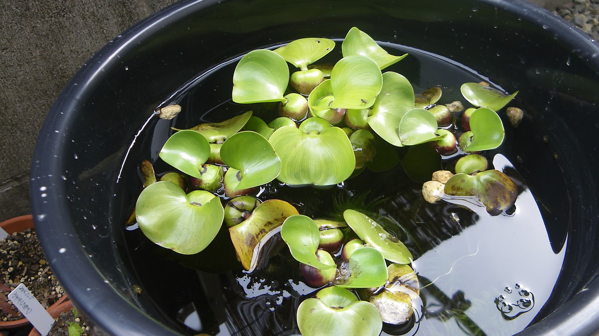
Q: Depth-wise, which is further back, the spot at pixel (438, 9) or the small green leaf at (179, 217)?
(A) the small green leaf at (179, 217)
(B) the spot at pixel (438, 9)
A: (B)
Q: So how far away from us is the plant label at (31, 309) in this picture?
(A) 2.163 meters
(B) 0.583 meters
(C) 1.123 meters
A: (B)
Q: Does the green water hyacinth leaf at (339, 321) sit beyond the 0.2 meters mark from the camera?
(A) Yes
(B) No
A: (A)
